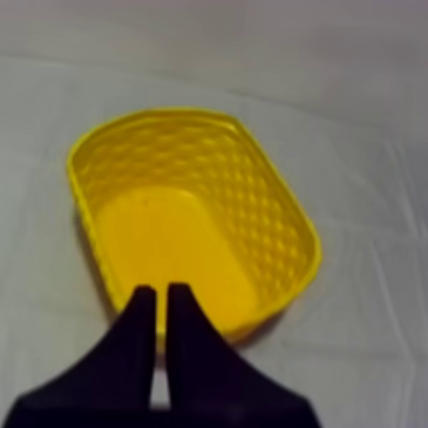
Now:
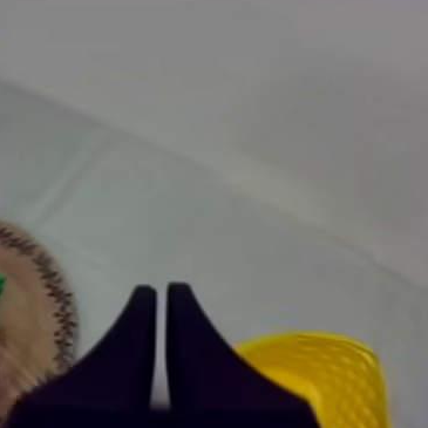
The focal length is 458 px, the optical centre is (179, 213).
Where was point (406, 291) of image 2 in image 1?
[262, 106]
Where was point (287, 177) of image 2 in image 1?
[111, 31]
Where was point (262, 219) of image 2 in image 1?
[98, 78]
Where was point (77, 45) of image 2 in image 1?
out of view
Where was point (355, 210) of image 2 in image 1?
[184, 41]
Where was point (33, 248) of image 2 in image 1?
out of view
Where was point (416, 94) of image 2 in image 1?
out of view
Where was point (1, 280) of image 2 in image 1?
out of view
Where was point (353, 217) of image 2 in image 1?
[184, 49]
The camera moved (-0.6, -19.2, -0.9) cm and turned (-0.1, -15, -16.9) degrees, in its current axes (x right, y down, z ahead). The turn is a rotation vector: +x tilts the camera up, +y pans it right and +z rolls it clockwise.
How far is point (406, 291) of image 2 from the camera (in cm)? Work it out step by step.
Same point in image 1: (262, 106)
Lens distortion: too large to triangulate
Estimated depth ~ 56.4 cm
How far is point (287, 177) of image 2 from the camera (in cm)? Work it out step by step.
Same point in image 1: (111, 31)
Lens distortion: too large to triangulate
Estimated depth ~ 57.6 cm
